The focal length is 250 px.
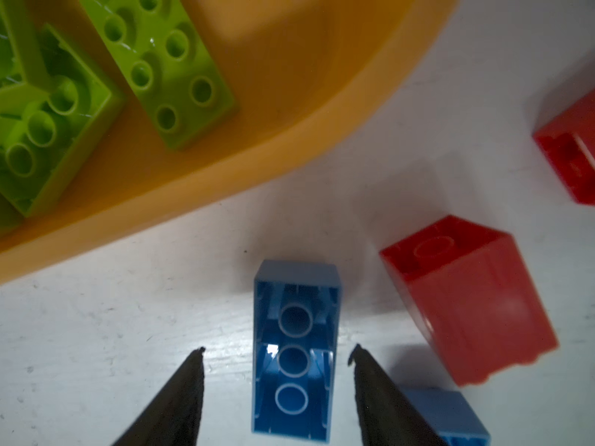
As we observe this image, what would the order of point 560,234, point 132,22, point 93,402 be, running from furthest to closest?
point 93,402 > point 560,234 > point 132,22

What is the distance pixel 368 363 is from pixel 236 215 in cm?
7.3

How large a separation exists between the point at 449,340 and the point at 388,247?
0.124 feet

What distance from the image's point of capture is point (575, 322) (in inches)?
4.45

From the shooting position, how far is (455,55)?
0.10 metres

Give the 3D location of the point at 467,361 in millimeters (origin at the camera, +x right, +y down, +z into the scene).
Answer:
(54, 41, 85)

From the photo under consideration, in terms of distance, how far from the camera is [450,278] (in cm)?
8.0

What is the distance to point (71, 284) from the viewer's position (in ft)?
0.39

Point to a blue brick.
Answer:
[446,417]

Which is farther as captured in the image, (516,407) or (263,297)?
(516,407)

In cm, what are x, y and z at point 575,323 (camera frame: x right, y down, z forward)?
(11.5, 3.9, 11.3)

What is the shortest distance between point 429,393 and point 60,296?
183mm

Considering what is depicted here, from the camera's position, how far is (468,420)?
103mm

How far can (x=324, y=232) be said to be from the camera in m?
0.11

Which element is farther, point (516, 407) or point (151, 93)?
point (516, 407)

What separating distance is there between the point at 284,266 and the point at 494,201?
8.7 cm

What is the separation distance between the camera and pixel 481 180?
10.4 cm

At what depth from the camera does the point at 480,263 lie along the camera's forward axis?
3.08 inches
